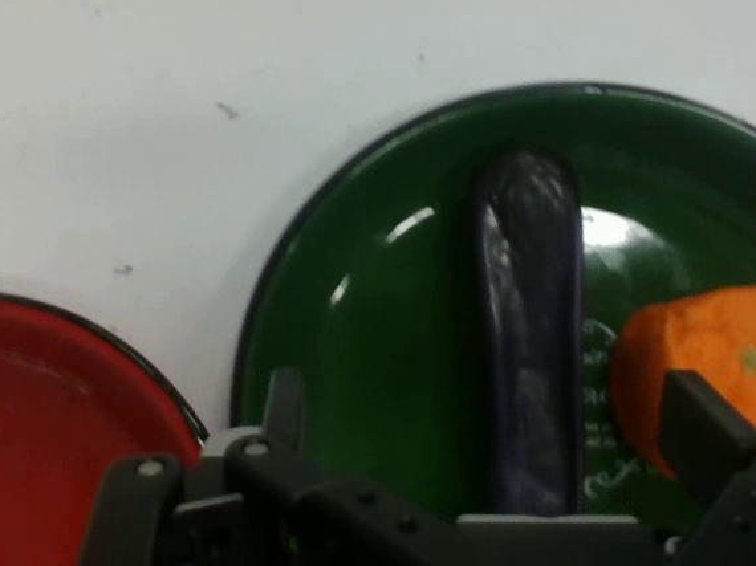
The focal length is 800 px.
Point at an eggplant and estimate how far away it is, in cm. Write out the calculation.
Position in the image: (525, 191)
Edges: (486, 335), (581, 332)
Size in the image = sqrt((581 - 486)**2 + (335 - 332)**2) = 95 px
Real size ~ 3.0 cm
Distance = focal length * real size / size in the image = 800 * 3.0 / 95 = 25.3 cm
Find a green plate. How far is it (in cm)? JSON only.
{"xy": [364, 304], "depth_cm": 29.5}
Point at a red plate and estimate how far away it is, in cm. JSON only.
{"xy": [33, 396], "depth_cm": 29.6}
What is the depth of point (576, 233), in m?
0.268
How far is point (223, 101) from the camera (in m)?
0.332
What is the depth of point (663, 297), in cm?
28.4
